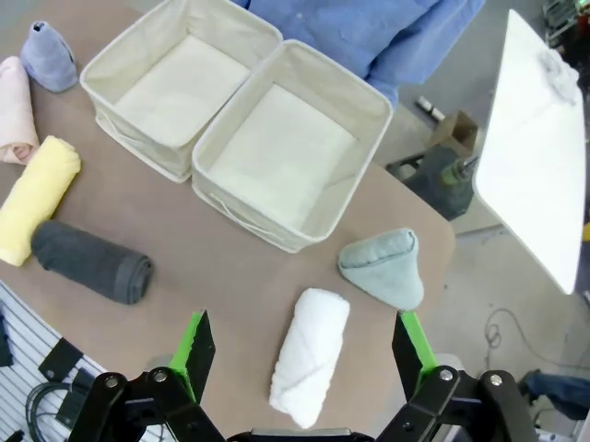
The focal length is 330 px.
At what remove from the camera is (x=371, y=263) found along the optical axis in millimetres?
496

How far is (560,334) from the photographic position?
2052 millimetres

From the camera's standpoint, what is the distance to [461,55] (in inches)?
86.57

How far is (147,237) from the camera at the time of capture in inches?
20.23

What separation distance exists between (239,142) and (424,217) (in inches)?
16.00

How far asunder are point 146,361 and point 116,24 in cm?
67.4

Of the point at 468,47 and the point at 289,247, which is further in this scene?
the point at 468,47

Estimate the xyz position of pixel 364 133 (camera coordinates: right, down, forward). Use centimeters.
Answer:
(13.0, -18.0, 60.7)

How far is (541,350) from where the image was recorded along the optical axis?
194.5cm

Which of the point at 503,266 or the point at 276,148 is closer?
the point at 276,148

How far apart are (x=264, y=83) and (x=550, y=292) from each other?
265.3 cm

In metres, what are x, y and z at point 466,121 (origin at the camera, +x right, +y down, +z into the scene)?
(1.004, -0.639, 1.729)

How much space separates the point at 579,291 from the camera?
2.21 metres

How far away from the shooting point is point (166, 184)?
536mm

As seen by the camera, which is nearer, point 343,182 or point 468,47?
point 343,182

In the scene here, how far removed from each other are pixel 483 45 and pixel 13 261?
3.38 meters

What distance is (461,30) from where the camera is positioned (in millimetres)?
519

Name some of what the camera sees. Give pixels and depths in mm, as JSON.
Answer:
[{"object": "white roll", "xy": [309, 354], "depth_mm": 486}, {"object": "grey-green cone", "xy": [383, 267], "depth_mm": 483}]
